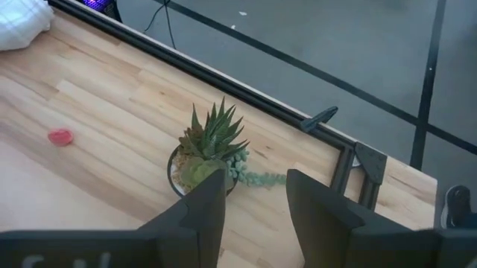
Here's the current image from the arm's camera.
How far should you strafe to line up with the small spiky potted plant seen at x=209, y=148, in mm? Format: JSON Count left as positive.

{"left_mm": 48}

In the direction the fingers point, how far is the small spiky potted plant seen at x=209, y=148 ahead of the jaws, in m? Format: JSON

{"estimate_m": 0.203}

